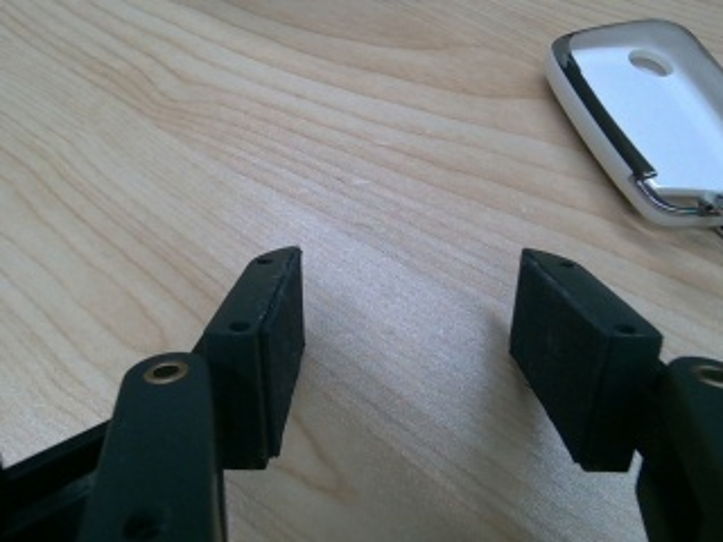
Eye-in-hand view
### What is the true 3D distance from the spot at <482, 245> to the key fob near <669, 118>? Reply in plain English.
Somewhere around 0.061 m.

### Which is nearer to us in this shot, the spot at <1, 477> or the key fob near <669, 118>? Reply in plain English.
The spot at <1, 477> is nearer.

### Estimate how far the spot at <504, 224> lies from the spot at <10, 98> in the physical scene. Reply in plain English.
~0.151 m

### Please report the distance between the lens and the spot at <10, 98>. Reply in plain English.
About 0.150 m from the camera.

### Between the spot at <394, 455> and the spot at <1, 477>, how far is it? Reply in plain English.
roughly 0.065 m

